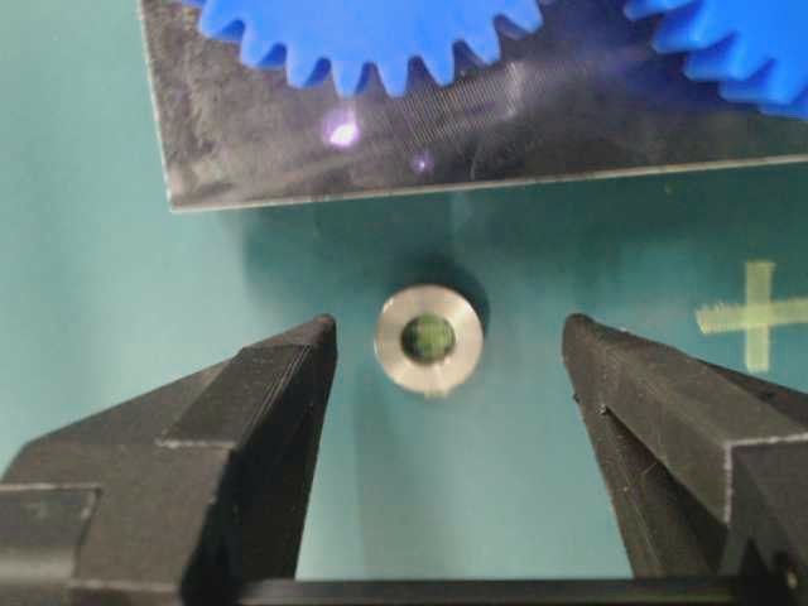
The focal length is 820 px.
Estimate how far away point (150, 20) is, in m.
0.146
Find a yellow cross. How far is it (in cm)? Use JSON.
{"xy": [756, 314], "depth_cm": 18.0}
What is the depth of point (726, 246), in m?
0.176
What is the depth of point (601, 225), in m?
0.176
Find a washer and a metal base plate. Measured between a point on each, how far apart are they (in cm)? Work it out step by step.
Washer: at (429, 338), depth ~ 18.3 cm
Metal base plate: at (505, 126), depth ~ 14.8 cm
Gap across the image ~ 4.1 cm
Depth gap = 18.3 - 14.8 = 3.5 cm
Straight-line distance = sqrt(gap across the image**2 + depth gap**2) = sqrt(4.1**2 + 3.5**2) = 5.4 cm
